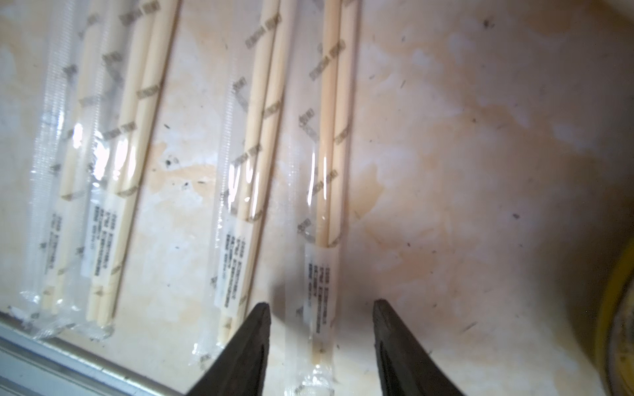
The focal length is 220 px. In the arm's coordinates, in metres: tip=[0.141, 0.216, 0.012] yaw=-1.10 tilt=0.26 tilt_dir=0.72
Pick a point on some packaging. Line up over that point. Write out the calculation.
Packaging: at (111, 37)
Spot straight below the gripper: (321, 314)
Offset right in the picture ~ -0.073 m
Offset up in the picture ~ 0.103 m
Picture right, in the arm's axes = (cos(yaw), sin(yaw)) = (cos(-1.10), sin(-1.10)) = (0.454, -0.891)
Picture up, in the arm's axes = (-sin(yaw), cos(yaw)) = (0.891, 0.454)
Move = offset right * picture right + offset up * picture up = -0.073 * (0.454, -0.891) + 0.103 * (0.891, 0.454) = (0.059, 0.112) m
Goal = tip + move = (0.141, 0.216) + (0.059, 0.112) = (0.200, 0.328) m
Length of the move = sqrt(0.059**2 + 0.112**2) = 0.127 m
Lined up before the move (within 0.02 m)? 0.127 >= 0.02, so no
